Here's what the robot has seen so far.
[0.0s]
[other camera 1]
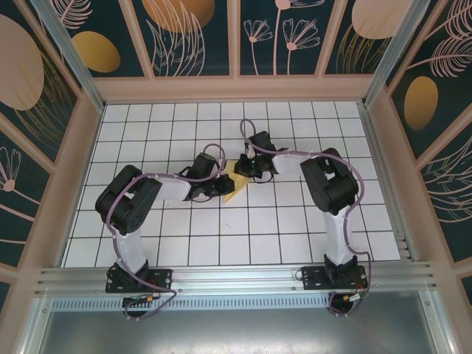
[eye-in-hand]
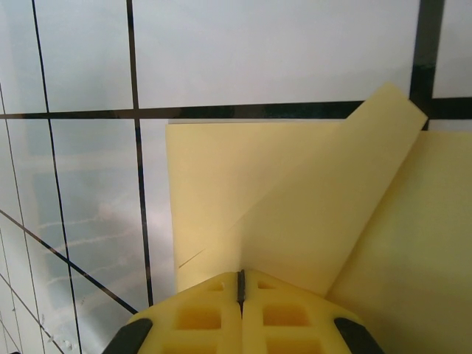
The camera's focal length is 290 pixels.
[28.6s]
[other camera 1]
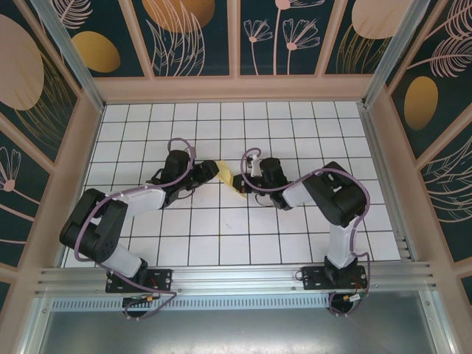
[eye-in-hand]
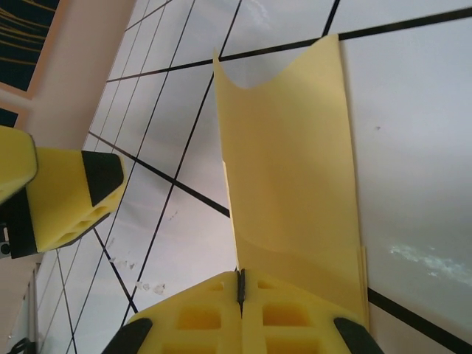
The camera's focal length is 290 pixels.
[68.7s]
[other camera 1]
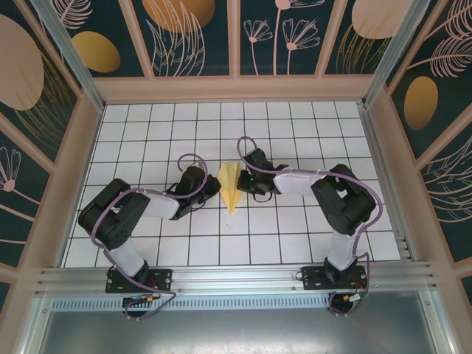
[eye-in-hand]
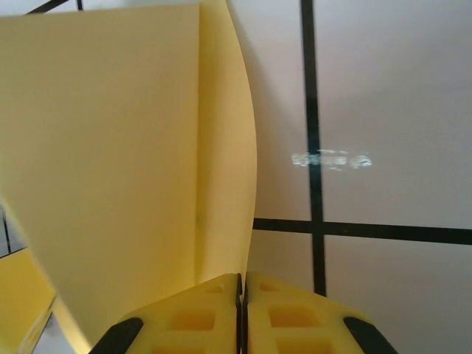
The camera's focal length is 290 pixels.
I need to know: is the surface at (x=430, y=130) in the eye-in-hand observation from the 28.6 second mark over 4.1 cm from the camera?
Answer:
yes
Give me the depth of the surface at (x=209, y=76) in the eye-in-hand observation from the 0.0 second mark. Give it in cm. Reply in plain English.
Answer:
The photo places the surface at (x=209, y=76) in the eye-in-hand observation from the 0.0 second mark at a depth of 9.0 cm.
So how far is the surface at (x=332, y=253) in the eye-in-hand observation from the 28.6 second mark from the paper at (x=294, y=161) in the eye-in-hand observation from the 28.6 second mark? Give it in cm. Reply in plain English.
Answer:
The distance of the surface at (x=332, y=253) in the eye-in-hand observation from the 28.6 second mark from the paper at (x=294, y=161) in the eye-in-hand observation from the 28.6 second mark is about 4.5 cm.
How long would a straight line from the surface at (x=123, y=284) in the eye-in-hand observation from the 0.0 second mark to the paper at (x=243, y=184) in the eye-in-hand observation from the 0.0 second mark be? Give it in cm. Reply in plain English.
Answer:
Straight-line distance, the surface at (x=123, y=284) in the eye-in-hand observation from the 0.0 second mark to the paper at (x=243, y=184) in the eye-in-hand observation from the 0.0 second mark: 10.4 cm.
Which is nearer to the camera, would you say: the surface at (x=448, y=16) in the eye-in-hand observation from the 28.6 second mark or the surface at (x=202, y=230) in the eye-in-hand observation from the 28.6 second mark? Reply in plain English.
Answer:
Between the surface at (x=448, y=16) in the eye-in-hand observation from the 28.6 second mark and the surface at (x=202, y=230) in the eye-in-hand observation from the 28.6 second mark, the one closer to the camera is the surface at (x=448, y=16) in the eye-in-hand observation from the 28.6 second mark.
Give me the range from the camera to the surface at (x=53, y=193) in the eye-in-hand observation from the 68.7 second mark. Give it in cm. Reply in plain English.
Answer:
The surface at (x=53, y=193) in the eye-in-hand observation from the 68.7 second mark lies at roughly 8.5 cm from the camera.
